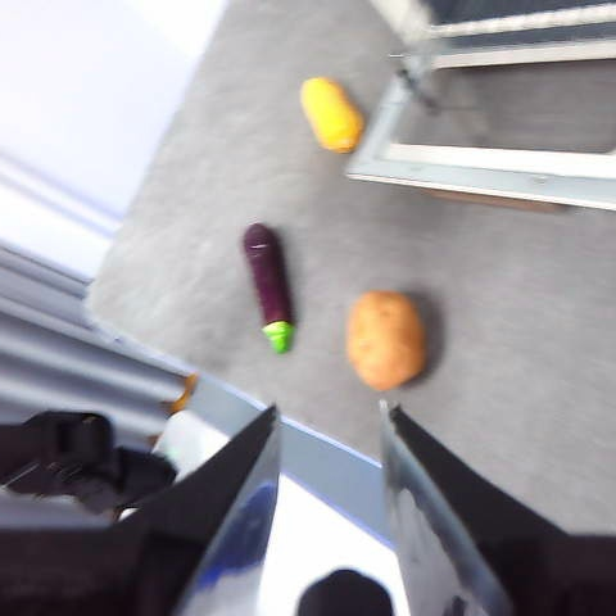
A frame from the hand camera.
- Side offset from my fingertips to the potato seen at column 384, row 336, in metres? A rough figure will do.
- About 0.04 metres to the right, I think.
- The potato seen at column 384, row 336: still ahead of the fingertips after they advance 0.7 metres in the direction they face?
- No.
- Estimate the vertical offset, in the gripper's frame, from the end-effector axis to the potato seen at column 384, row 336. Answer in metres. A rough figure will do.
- Move the gripper 0.12 metres down.
